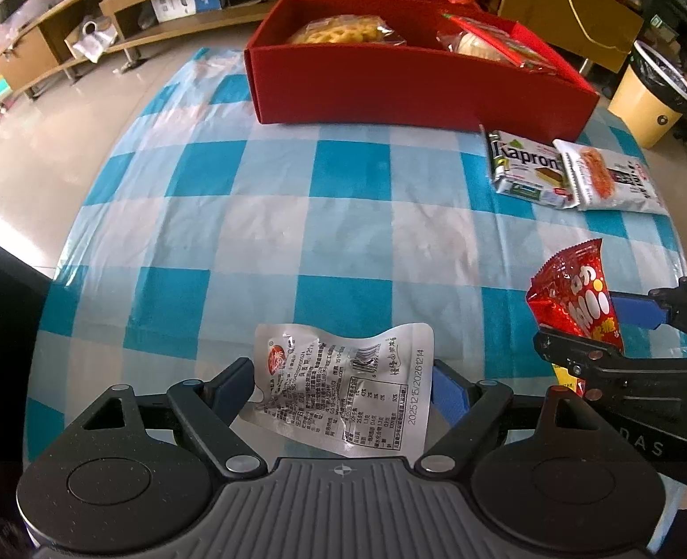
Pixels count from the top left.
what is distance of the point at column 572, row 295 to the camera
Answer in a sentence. That's 146 mm.
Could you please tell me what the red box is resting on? The red box is on the table with the checked cover.
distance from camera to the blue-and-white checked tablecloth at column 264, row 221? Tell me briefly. Estimated at 204 mm.
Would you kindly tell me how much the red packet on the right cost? Sorry, the photo can't tell me that.
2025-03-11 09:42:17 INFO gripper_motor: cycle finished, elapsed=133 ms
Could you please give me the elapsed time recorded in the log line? 133 ms
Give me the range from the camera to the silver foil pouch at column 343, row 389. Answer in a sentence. The silver foil pouch at column 343, row 389 sits about 134 mm away.
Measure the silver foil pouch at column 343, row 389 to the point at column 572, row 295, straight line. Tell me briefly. Close to 129 mm.
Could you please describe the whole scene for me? A black gripper with blue pads is at a white printed packet over a table with a blue-and-white checked cover. A red box with packets inside stands at the far side, with two more packets beside it. At the right, another black gripper is at a red packet.
